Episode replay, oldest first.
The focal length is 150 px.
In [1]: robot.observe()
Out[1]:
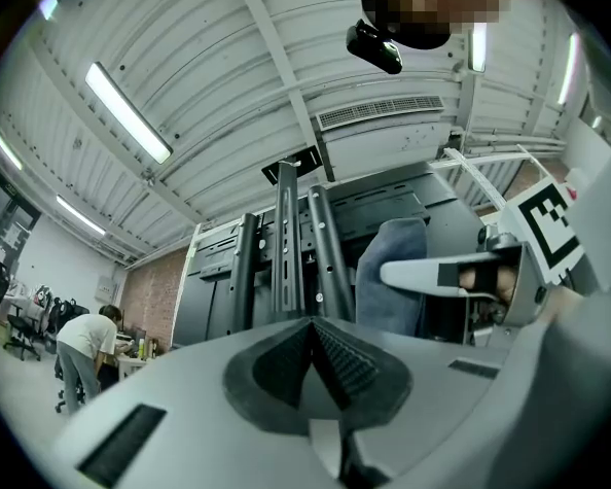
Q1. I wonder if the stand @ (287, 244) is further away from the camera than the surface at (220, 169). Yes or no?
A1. no

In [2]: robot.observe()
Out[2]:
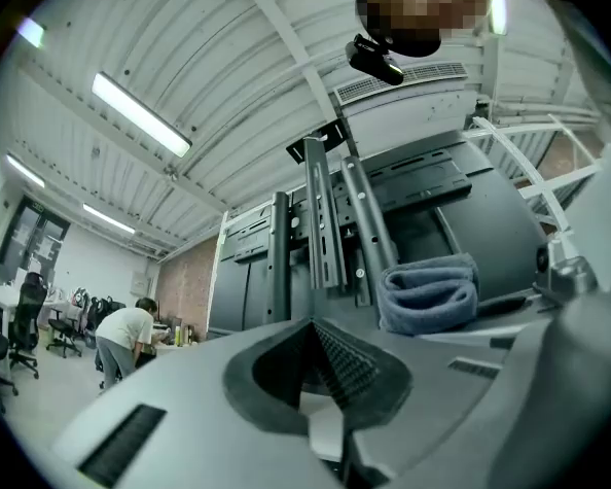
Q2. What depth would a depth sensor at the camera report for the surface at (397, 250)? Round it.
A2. approximately 13 in

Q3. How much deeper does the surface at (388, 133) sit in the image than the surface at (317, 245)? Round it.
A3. approximately 32 in

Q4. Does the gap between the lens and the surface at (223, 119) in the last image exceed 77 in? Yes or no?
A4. no

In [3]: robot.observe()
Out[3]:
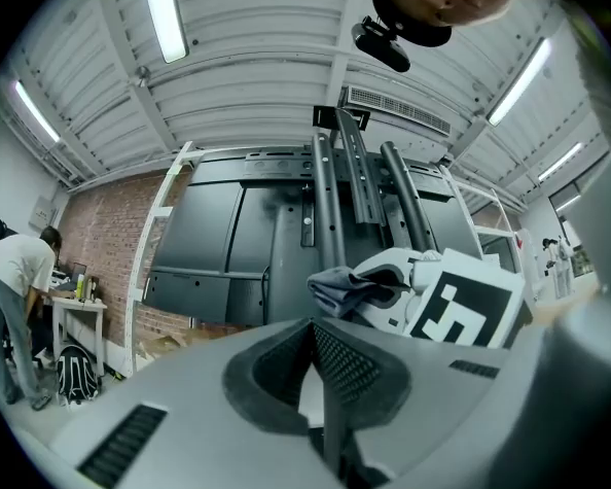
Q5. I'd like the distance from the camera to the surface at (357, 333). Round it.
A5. approximately 3 in

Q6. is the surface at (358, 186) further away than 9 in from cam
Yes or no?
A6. yes

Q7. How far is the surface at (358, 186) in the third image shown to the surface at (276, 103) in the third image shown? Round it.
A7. approximately 65 in

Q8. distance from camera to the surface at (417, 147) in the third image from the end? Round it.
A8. approximately 48 in

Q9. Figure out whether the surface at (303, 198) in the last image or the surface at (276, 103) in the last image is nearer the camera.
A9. the surface at (303, 198) in the last image

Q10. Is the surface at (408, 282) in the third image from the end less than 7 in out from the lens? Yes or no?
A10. yes

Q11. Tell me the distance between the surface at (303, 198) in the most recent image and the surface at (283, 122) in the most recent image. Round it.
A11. approximately 65 in

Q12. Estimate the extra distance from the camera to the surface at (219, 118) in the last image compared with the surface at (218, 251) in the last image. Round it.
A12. approximately 38 in

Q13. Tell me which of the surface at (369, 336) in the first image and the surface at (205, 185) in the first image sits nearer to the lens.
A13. the surface at (369, 336) in the first image

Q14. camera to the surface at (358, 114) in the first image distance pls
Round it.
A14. approximately 41 in

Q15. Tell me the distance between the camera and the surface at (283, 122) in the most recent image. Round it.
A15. approximately 58 in

